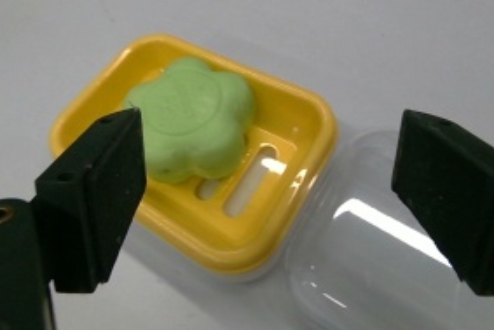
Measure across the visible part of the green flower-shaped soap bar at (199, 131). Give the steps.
Actual size: about 6.4 cm
Edge pixels: (175, 60), (216, 180)
Size in the image = sqrt((216 - 175)^2 + (180 - 60)^2) = 127 px
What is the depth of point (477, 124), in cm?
20.2
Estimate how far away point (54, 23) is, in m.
0.298
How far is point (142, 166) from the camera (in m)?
0.093
